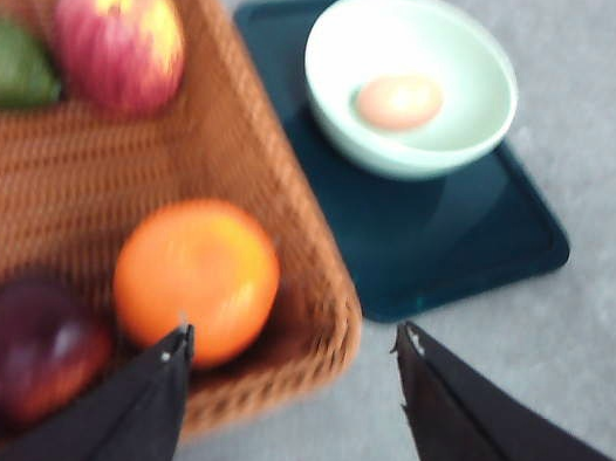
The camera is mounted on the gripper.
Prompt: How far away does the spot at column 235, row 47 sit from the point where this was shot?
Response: That's 0.307 meters.

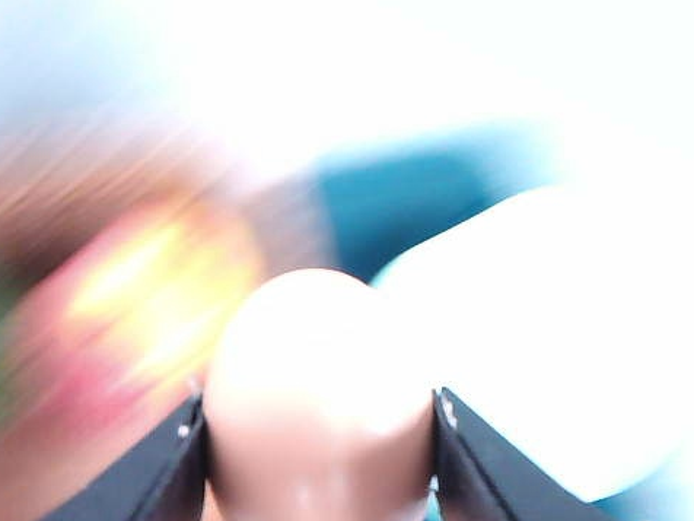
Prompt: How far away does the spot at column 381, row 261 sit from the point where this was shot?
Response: That's 0.382 meters.

